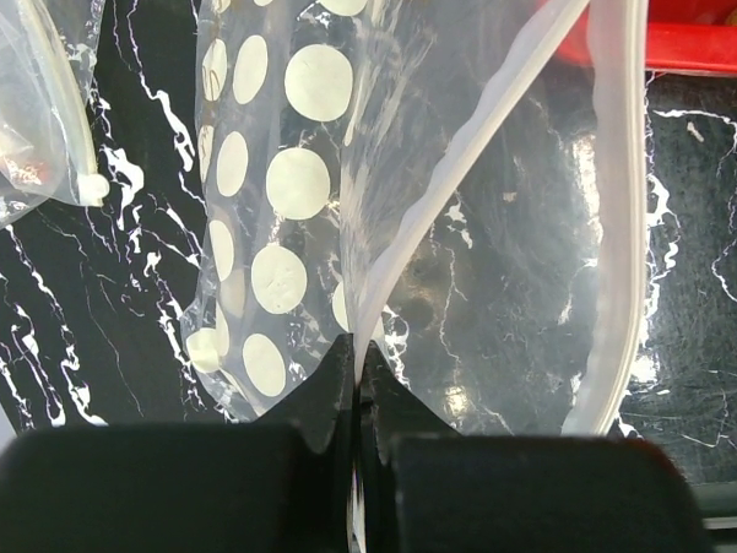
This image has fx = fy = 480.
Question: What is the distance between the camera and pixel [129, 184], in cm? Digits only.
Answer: 33.0

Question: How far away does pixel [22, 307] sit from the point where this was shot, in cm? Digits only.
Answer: 39.0

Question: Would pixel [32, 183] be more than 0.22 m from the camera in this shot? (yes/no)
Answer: yes

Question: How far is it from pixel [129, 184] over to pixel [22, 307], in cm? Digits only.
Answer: 16.2

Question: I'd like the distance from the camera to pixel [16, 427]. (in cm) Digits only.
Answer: 43.5

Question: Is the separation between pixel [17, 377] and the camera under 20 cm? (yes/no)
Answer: no

